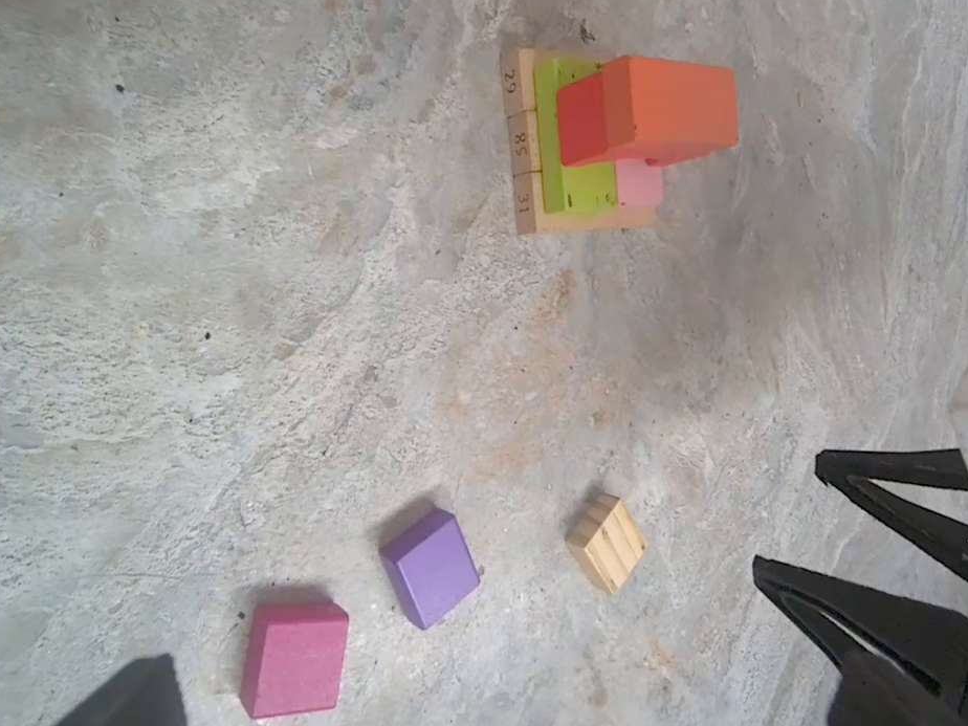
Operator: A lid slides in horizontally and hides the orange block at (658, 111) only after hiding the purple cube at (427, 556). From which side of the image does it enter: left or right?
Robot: left
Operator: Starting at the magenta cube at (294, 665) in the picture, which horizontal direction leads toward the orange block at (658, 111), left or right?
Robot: right
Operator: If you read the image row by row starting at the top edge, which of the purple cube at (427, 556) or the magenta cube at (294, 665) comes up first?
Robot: the purple cube
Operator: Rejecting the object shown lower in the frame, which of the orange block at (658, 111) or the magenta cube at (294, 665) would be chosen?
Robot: the orange block
